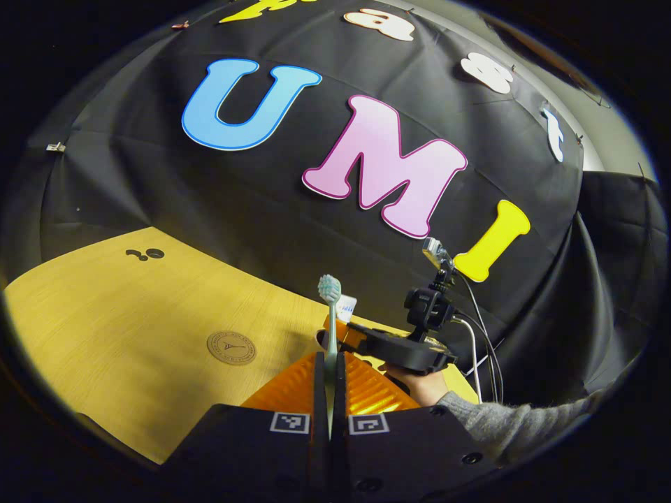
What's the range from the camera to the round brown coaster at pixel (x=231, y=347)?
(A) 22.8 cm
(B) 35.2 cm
B
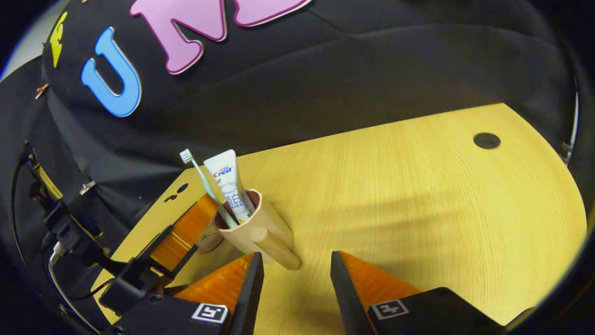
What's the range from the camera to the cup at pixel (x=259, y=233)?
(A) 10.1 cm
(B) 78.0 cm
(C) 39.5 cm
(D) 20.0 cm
D
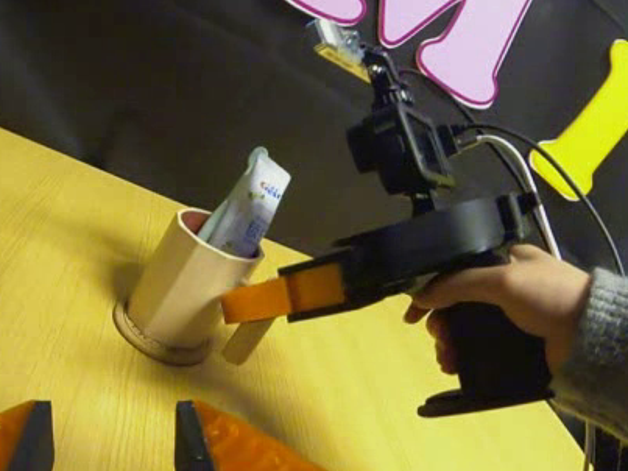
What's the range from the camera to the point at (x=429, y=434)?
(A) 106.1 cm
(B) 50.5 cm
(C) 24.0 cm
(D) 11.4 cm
B
